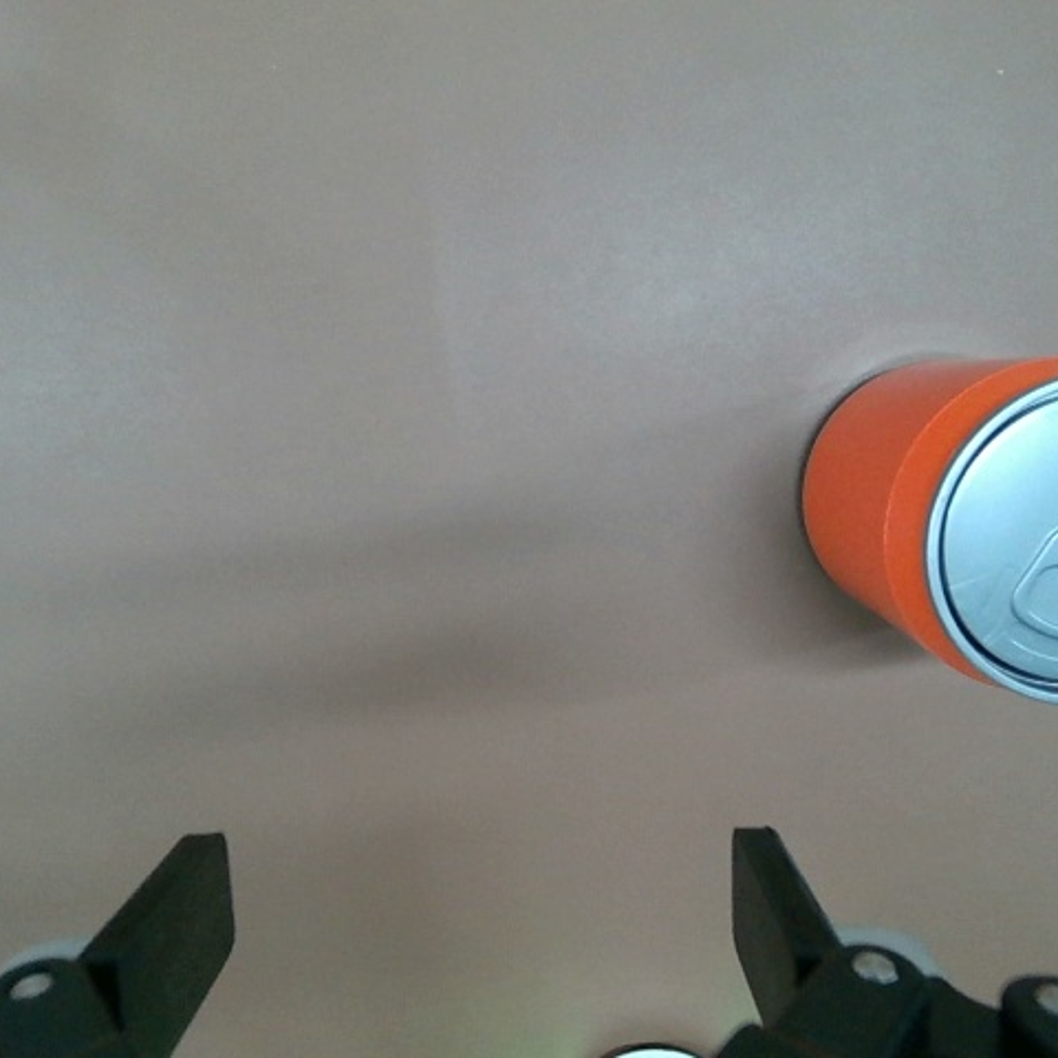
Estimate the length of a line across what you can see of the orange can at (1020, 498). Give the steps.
Physical span ≈ 16.8 cm
Edge pixels: (1020, 360), (1020, 691)
Span in pixels = 691 - 360 = 331 px
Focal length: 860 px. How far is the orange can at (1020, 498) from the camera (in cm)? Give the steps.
Distance = focal length · physical span / span in pixels = 860 · 16.8 / 331 = 43.6 cm
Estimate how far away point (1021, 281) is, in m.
0.58
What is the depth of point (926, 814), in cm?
65.9
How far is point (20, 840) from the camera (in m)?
0.70
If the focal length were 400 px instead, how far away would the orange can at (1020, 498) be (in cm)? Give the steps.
Distance = focal length · physical span / span in pixels = 400 · 16.8 / 331 = 20.3 cm
